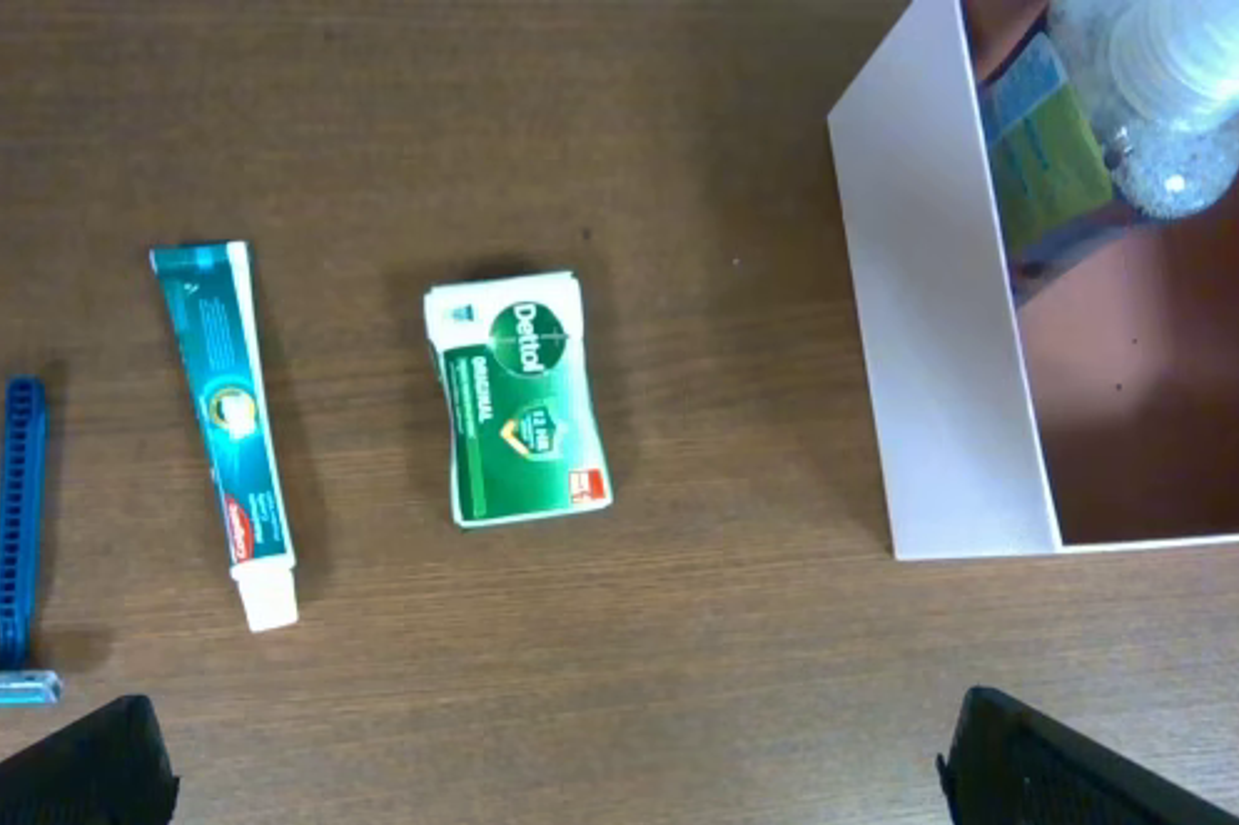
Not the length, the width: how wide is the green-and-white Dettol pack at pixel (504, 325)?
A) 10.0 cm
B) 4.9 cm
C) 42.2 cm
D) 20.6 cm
B
